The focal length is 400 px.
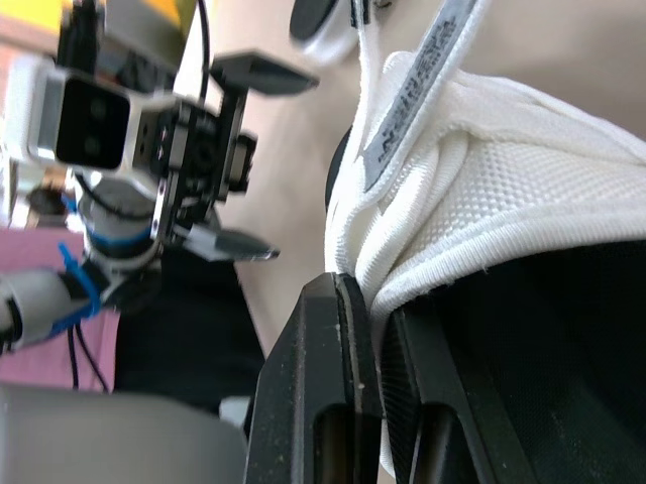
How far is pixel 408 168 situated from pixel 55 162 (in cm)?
17.8

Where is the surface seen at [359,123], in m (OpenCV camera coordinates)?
(0.009, -0.028, 0.093)

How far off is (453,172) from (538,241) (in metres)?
0.02

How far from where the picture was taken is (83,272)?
13.94 inches

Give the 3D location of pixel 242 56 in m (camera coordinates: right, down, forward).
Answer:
(-0.044, -0.102, 0.215)

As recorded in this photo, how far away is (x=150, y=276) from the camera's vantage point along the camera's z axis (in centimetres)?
38.0

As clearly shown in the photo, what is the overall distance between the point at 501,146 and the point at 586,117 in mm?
57

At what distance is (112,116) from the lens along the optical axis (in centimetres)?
20.0

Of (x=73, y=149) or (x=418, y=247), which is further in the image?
(x=73, y=149)

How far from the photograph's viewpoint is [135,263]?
35.8 centimetres

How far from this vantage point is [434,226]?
0.07m

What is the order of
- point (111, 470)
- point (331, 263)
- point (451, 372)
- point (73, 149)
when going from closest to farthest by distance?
point (451, 372) → point (331, 263) → point (73, 149) → point (111, 470)

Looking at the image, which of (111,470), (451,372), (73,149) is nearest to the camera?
(451,372)

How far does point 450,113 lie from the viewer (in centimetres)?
7.5

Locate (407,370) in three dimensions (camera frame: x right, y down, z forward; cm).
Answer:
(1.3, 1.9, 6.0)

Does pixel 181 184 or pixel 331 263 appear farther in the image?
pixel 181 184

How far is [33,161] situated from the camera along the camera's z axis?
0.587 ft

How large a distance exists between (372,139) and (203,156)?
166 millimetres

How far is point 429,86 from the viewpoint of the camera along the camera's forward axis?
0.226ft

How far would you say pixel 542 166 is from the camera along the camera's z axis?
69mm

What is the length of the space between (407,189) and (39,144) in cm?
18.1

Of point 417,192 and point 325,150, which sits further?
point 325,150

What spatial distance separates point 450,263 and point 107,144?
197 mm
